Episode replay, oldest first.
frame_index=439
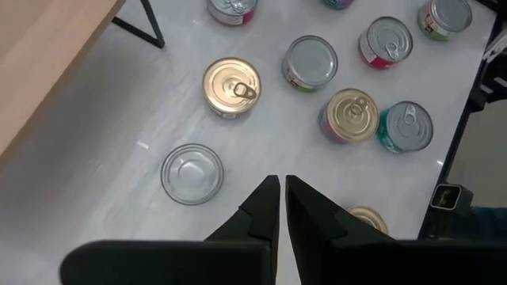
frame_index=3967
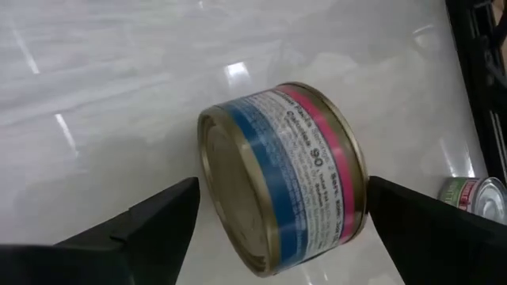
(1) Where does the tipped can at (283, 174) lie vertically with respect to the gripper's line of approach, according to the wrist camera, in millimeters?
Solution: Up 15 mm
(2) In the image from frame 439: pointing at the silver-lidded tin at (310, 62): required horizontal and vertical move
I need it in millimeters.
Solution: Right 76 mm, up 40 mm
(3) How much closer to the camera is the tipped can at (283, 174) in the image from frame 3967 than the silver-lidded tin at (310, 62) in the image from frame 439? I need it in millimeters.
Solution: 323 mm
